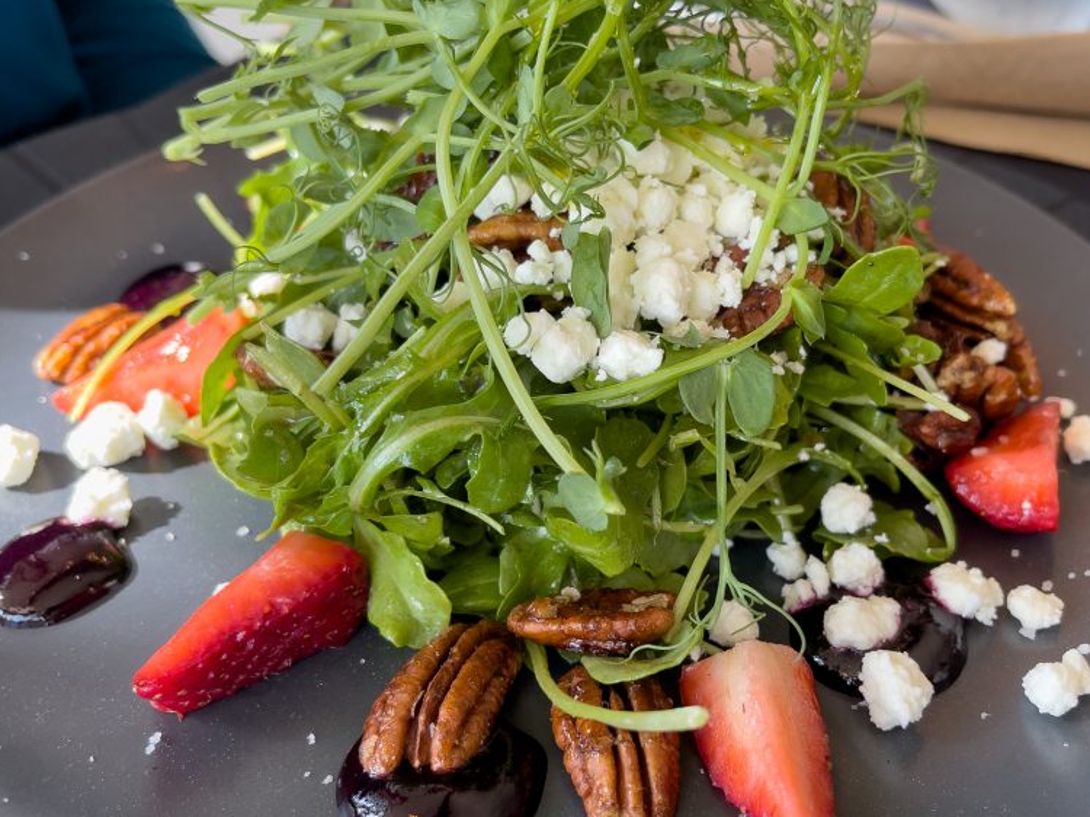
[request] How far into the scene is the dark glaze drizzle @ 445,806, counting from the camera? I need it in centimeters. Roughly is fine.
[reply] About 25 cm.
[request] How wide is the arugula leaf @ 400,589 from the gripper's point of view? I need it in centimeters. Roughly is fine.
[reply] About 1 cm.
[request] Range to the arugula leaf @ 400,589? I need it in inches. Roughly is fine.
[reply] About 11 in.
